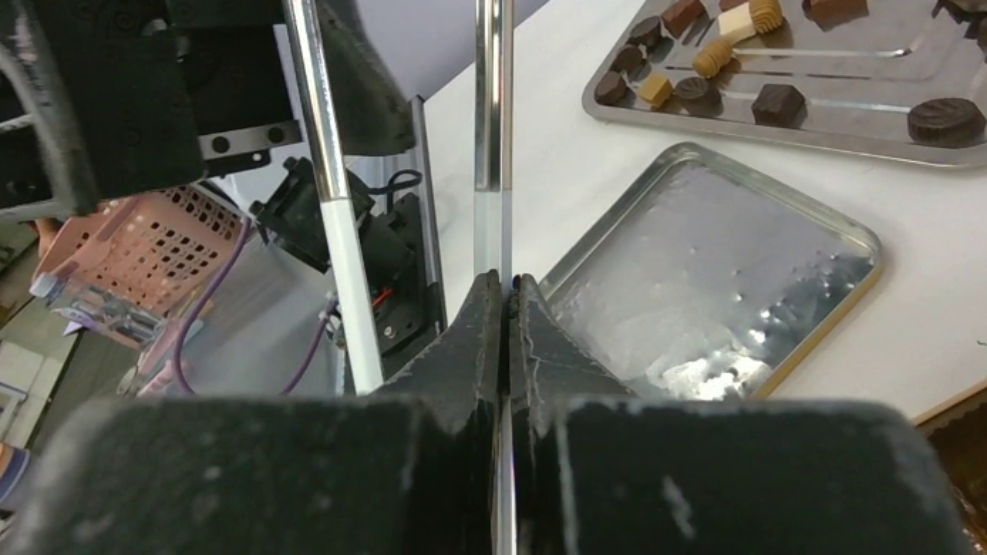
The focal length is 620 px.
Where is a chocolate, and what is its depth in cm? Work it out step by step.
Location: (945, 121)
Endpoints: (947, 98), (947, 145)
Apparent size = 145 - 98 = 47 px
Real size ~ 2.7 cm
Distance = focal length * real size / apparent size = 620 * 2.7 / 47 = 35.6 cm
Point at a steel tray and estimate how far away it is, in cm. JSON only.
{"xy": [714, 273], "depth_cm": 38.9}
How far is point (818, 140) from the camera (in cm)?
39.2
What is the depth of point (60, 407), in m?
3.729
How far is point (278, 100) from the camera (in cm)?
23.4
